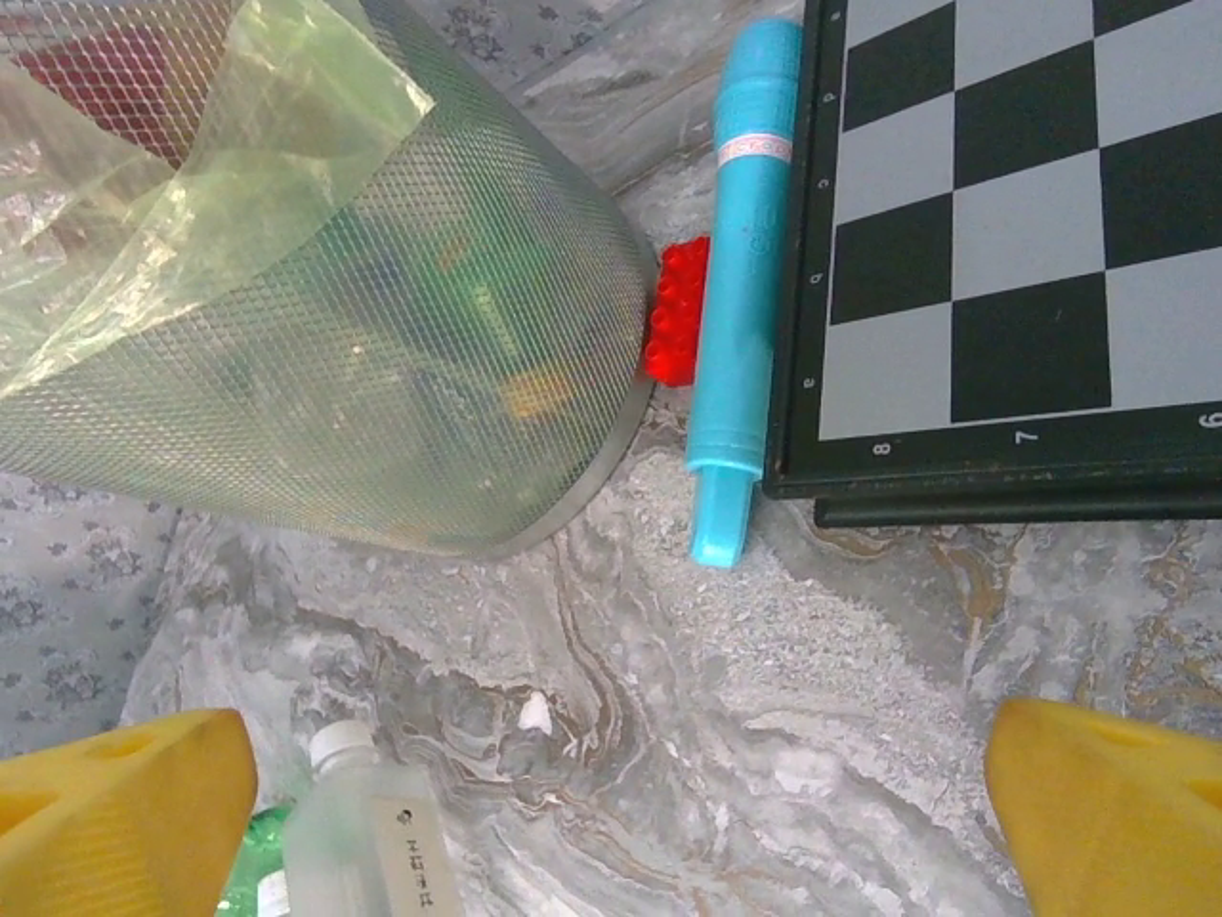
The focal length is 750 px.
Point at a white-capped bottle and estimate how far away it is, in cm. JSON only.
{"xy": [363, 839], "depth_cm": 31.7}
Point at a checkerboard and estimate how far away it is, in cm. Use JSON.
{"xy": [1003, 304], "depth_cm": 21.4}
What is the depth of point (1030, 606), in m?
0.22
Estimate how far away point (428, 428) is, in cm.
28.1
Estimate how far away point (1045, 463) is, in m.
0.19
